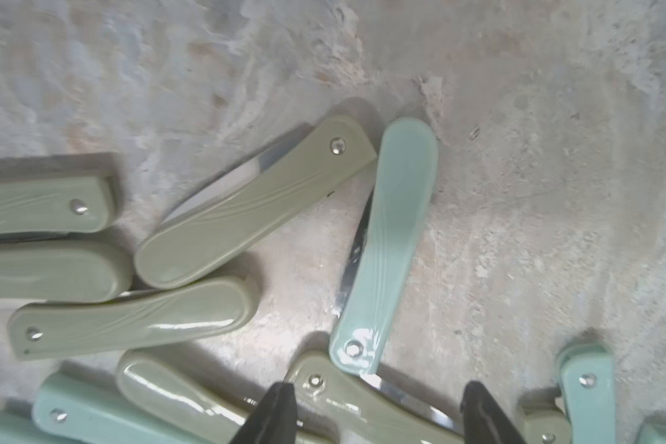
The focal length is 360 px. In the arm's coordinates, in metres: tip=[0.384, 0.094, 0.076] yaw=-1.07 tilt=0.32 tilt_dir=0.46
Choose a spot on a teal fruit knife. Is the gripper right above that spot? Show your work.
Teal fruit knife: at (387, 241)
Where the gripper would land: (376, 300)
Gap right in the picture ≈ 0.004 m
Gap up in the picture ≈ 0.024 m
Picture right, in the arm's axes = (cos(yaw), sin(yaw)) = (cos(-1.07), sin(-1.07)) = (0.480, -0.877)
Picture up, in the arm's axes = (-sin(yaw), cos(yaw)) = (0.877, 0.480)
Move = gap right * picture right + gap up * picture up = 0.004 * (0.480, -0.877) + 0.024 * (0.877, 0.480) = (0.023, 0.008) m
Goal = tip + move = (0.384, 0.094) + (0.023, 0.008) = (0.407, 0.102) m
Distance to move = sqrt(0.023^2 + 0.008^2) = 0.024 m
Lined up (within 0.02 m)? 0.024 >= 0.02, so no
